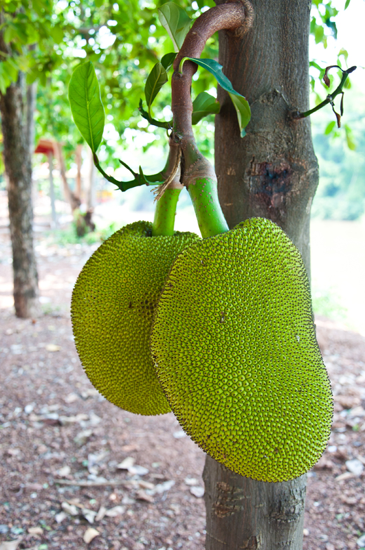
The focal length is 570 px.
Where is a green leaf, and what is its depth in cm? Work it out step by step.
Location: (86, 104)
Endpoints: (81, 64), (94, 152)
Size in pixels = √((94 - 81)² + (152 - 64)²) = 89 px
Actual size ≈ 12.2 cm
Depth = focal length × actual size / size in pixels = 570 × 12.2 / 89 = 78.1 cm
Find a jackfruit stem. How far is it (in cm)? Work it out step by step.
Location: (168, 194)
Endpoints: (162, 234), (176, 143)
Size in pixels = √((176 - 162)² + (234 - 143)²) = 92 px
Actual size ≈ 13.8 cm
Depth = focal length × actual size / size in pixels = 570 × 13.8 / 92 = 85.5 cm
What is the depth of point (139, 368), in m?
0.819
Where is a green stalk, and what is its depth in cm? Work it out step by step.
Location: (203, 190)
Endpoints: (190, 137), (216, 234)
Size in pixels = √((216 - 190)² + (234 - 137)²) = 100 px
Actual size ≈ 13.8 cm
Depth = focal length × actual size / size in pixels = 570 × 13.8 / 100 = 78.7 cm
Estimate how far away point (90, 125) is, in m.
0.806
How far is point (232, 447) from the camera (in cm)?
67.2
